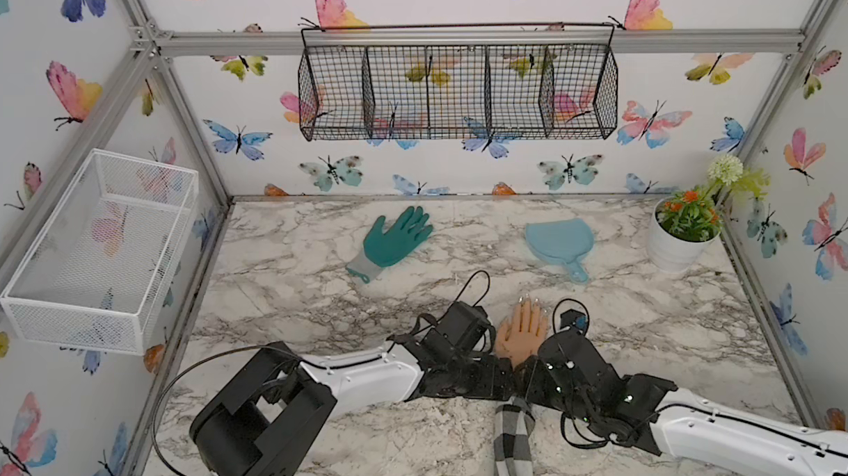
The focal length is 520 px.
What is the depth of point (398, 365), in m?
0.63
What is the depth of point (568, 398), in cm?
69.3
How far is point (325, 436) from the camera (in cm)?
88.5
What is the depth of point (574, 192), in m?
1.28
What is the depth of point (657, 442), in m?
0.58
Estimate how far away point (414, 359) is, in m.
0.66
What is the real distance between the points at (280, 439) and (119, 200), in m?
0.56
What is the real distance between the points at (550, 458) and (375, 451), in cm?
28.9
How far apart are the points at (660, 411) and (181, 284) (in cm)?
97.1
